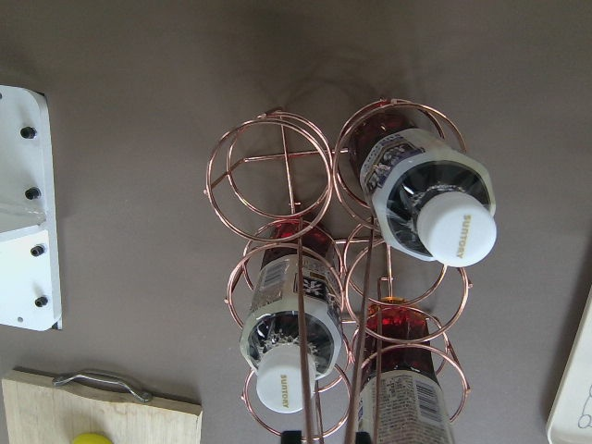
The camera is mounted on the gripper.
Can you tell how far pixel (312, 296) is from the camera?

approximately 0.288 metres

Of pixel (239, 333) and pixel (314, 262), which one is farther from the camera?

pixel (239, 333)

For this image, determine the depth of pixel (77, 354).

approximately 0.493 metres

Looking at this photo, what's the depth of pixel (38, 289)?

approximately 0.450 metres

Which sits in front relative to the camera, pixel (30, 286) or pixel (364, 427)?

pixel (364, 427)

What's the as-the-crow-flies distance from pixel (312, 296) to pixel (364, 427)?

approximately 0.114 metres

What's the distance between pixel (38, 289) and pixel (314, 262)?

approximately 0.306 metres

